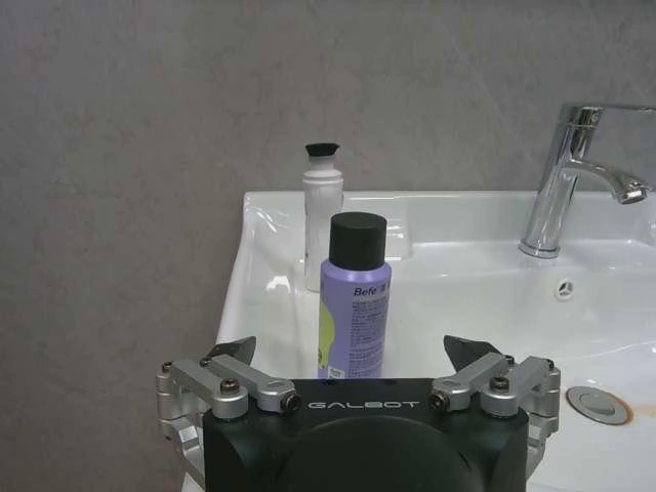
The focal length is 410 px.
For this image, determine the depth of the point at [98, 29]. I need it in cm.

It's roughly 44.8 centimeters from the lens.

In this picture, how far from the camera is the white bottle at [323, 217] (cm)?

39.0 centimeters.

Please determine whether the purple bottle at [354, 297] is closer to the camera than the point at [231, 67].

yes

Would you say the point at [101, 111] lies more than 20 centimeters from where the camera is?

yes

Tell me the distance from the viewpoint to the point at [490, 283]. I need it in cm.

It's 49.5 centimeters away.

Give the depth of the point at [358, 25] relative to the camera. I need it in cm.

The depth is 48.1 centimeters.

